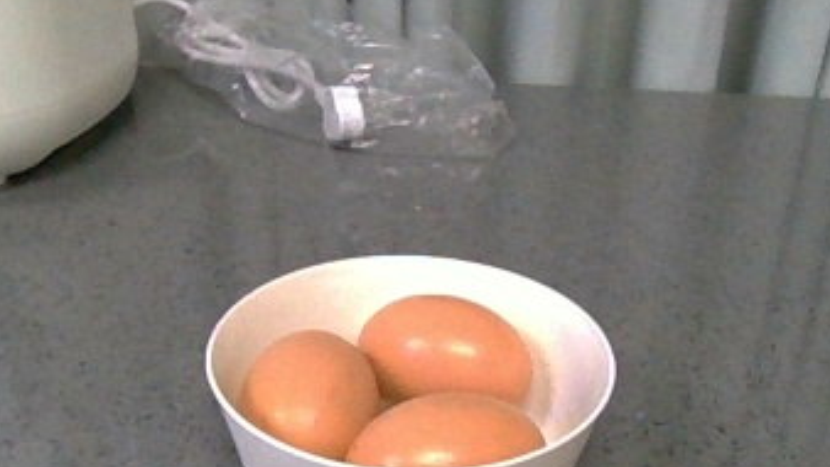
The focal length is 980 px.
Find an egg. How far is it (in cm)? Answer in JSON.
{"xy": [457, 428], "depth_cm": 25.7}
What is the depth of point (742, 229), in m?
0.478
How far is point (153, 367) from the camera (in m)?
0.363
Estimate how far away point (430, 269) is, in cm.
33.3
